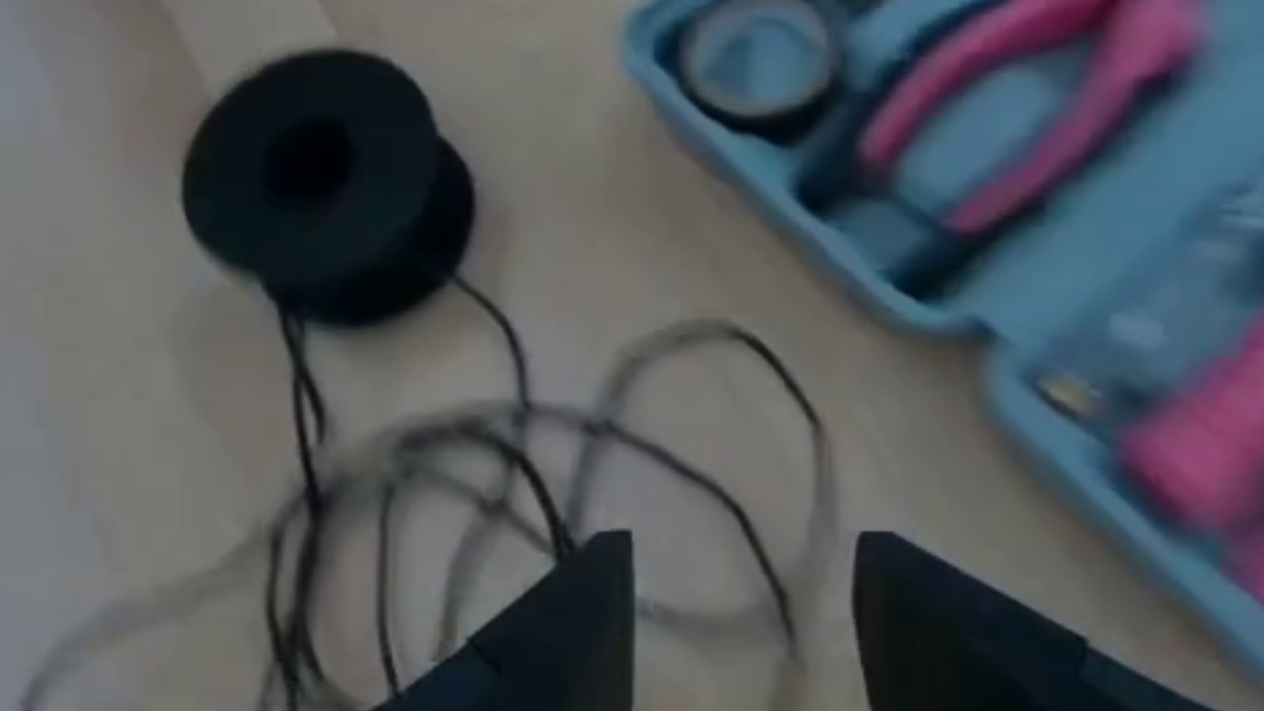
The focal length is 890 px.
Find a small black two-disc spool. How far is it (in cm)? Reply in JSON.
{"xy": [322, 175], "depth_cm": 22.7}
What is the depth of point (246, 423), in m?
0.24
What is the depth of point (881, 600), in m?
0.09
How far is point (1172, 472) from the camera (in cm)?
19.0
